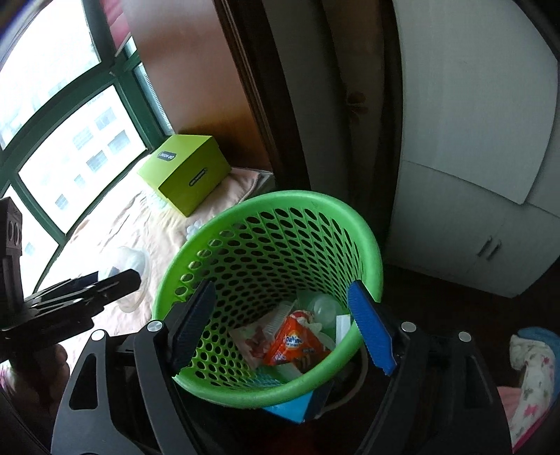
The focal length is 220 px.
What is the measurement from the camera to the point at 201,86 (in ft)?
1.016

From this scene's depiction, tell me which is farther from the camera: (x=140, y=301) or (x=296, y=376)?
(x=296, y=376)

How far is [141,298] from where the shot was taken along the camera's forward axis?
0.279 meters

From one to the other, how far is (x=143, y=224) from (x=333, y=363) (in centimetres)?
47.0

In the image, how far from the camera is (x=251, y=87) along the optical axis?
0.281 m

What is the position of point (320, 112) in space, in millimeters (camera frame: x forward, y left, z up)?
(461, -91, 272)

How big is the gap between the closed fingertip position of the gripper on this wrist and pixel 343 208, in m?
0.134

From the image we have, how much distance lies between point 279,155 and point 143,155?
0.773m

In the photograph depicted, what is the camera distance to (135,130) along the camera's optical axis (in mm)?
740

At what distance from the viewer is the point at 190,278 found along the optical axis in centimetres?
29.2

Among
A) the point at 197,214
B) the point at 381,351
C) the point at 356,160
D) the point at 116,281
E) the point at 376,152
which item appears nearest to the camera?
the point at 381,351

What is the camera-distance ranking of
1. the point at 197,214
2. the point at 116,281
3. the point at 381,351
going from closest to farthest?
the point at 381,351
the point at 116,281
the point at 197,214

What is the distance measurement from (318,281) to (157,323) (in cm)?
34.5

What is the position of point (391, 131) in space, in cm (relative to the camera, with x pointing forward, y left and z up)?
(50.5, -30.4, 26.3)

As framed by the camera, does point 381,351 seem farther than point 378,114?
No

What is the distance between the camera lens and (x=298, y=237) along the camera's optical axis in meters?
0.331

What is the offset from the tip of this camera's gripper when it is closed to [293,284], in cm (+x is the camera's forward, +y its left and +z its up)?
(27.8, -2.1, -7.6)

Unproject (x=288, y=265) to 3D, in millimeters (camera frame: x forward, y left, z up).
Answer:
(381, -12, -70)

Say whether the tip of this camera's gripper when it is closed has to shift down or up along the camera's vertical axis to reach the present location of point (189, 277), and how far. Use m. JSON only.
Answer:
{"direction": "down", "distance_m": 0.039}

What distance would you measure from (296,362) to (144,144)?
3.370 feet

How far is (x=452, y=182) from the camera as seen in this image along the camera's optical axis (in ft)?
1.275

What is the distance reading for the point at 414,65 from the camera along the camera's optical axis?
263 millimetres

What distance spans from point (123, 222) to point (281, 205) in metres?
0.458

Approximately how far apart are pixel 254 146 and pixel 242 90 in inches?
4.35

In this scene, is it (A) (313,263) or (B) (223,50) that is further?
(A) (313,263)

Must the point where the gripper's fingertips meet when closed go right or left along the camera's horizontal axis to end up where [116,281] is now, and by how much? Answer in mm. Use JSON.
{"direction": "left", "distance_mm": 129}

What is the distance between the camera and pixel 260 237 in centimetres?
34.0
